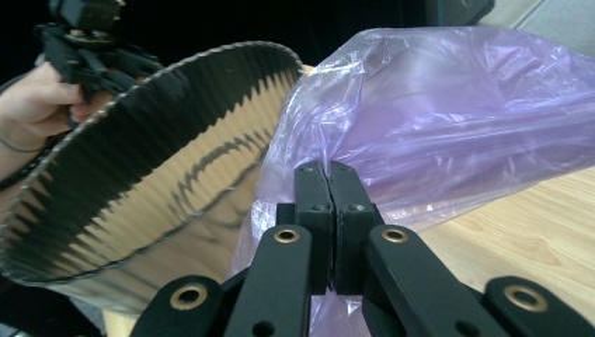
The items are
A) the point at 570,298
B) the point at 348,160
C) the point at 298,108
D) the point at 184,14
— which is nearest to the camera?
the point at 348,160

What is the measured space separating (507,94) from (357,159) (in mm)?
91

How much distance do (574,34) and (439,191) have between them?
1.95m

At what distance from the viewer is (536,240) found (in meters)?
0.30

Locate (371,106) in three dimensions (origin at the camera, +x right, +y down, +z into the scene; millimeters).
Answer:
(35, -30, 144)

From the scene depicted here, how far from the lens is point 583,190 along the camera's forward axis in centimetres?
31.9

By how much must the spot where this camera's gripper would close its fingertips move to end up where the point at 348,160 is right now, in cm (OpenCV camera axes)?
(1.2, -1.2, 0.9)

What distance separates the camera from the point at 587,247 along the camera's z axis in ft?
0.93

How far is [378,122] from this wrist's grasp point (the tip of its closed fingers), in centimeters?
4.9

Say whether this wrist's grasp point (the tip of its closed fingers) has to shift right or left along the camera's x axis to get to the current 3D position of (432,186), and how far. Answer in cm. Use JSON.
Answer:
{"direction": "right", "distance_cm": 4.9}

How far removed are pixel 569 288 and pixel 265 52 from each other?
337mm

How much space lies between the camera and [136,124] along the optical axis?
0.27 m

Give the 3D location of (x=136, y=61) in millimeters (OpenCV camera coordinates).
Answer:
(-177, -121, 337)

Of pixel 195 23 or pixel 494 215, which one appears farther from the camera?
pixel 195 23

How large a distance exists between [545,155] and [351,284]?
4.55 inches

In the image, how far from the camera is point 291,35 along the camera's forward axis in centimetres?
150.5

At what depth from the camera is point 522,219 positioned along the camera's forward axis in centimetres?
32.0

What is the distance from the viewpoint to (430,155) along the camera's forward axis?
0.404 ft

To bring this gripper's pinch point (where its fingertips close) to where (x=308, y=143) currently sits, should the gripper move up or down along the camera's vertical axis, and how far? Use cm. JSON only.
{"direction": "up", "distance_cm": 1.9}

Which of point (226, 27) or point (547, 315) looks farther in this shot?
point (226, 27)

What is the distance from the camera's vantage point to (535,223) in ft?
1.03

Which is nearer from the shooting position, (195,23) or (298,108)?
(298,108)

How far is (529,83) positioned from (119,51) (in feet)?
1.21

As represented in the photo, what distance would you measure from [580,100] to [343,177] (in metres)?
0.13

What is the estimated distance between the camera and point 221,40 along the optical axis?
1293 millimetres

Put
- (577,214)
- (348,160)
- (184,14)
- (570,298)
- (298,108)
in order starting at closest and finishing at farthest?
(348,160) < (298,108) < (570,298) < (577,214) < (184,14)

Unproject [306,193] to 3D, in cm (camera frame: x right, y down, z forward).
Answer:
(0.3, 0.7, 8.7)
